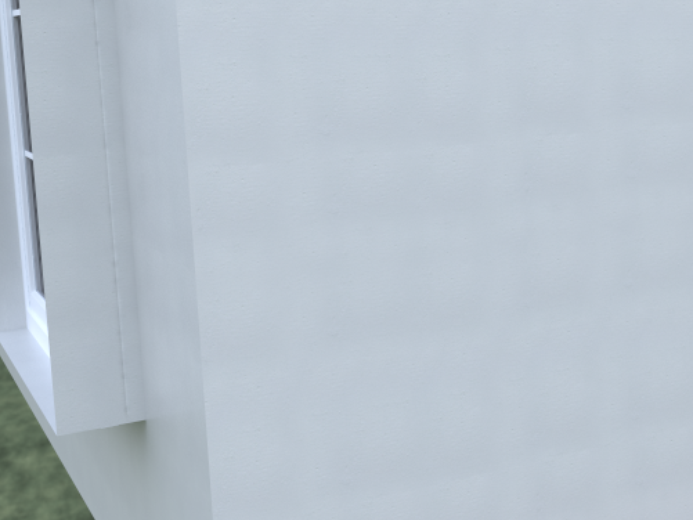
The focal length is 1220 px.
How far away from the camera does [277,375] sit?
10.5ft

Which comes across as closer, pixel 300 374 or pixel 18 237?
pixel 300 374

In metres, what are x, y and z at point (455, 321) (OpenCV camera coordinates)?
(0.30, 0.17, 3.38)

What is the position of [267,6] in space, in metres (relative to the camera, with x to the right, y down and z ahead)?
(-0.20, -0.63, 3.04)

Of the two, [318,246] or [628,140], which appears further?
[628,140]

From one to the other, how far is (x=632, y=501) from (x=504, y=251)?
3.01 feet

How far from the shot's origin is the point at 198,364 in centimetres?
316

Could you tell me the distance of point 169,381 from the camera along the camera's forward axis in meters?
3.48

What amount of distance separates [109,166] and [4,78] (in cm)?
152

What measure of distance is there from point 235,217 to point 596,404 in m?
1.25

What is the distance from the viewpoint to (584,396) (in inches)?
141

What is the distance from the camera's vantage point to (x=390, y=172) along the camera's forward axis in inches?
128

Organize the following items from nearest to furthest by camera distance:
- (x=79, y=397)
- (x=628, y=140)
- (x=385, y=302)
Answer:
1. (x=385, y=302)
2. (x=628, y=140)
3. (x=79, y=397)

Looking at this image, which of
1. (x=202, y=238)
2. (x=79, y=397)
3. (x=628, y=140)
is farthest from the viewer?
(x=79, y=397)

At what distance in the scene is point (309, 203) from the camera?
3.17 m

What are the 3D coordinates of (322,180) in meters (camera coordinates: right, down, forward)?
(-0.06, -0.21, 3.17)

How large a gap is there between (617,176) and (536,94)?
0.37 meters

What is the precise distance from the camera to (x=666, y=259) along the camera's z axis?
363cm

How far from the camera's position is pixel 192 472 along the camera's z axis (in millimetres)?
3341

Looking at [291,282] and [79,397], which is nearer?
[291,282]

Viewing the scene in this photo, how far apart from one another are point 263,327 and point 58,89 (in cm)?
99

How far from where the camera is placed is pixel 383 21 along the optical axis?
3.17 m

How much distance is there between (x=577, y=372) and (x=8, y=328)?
256 centimetres
